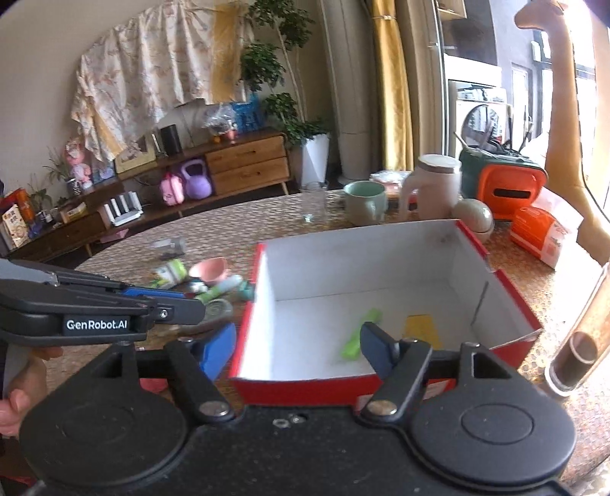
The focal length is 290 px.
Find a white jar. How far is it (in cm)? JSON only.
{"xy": [435, 178], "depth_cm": 46.1}
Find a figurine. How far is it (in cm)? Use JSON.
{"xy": [75, 148], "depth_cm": 144.3}
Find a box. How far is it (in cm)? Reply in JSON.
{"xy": [318, 283], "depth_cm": 40.1}
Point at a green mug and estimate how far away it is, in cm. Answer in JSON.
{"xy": [371, 207], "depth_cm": 50.1}
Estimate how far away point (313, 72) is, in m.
1.60
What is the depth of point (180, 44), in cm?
131.4
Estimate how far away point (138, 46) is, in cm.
122.3
